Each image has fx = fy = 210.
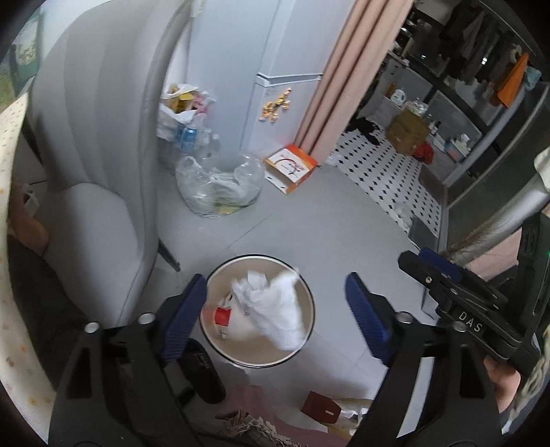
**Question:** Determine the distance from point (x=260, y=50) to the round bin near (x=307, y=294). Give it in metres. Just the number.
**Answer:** 0.771

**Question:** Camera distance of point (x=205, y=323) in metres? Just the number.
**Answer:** 0.362

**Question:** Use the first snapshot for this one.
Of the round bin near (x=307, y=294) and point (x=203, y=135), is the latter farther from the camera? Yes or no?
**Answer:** Yes.

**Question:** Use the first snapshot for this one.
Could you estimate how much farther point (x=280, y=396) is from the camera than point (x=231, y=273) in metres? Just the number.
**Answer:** 0.132

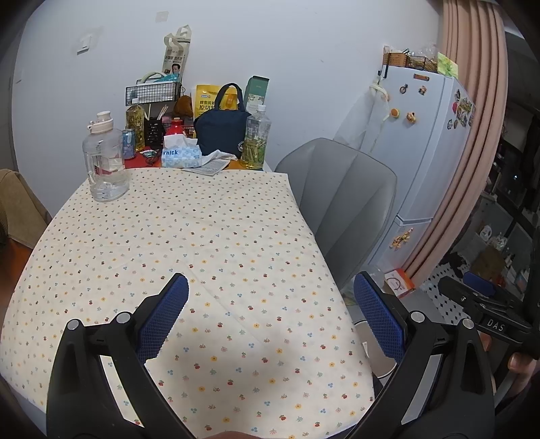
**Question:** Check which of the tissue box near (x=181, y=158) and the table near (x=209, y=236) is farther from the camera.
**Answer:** tissue box

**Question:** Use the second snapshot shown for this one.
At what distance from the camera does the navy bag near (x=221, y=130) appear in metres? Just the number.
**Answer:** 0.701

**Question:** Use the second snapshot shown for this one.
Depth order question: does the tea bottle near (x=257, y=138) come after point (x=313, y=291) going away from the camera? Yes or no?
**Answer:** Yes.

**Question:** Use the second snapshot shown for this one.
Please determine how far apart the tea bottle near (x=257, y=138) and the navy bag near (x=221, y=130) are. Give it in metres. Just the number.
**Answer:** 0.147

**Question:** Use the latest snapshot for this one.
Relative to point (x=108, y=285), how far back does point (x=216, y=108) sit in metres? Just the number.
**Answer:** 0.431

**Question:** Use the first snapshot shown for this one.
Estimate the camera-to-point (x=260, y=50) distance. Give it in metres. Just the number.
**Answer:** 0.556

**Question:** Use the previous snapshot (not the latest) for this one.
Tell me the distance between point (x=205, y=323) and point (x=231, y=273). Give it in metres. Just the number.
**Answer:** 0.141

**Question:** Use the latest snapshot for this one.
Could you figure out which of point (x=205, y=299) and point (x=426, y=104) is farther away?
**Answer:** point (x=426, y=104)

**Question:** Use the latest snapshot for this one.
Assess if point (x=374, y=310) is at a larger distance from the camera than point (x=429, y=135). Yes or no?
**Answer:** No.

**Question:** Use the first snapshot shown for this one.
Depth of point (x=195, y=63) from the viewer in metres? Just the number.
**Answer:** 0.750

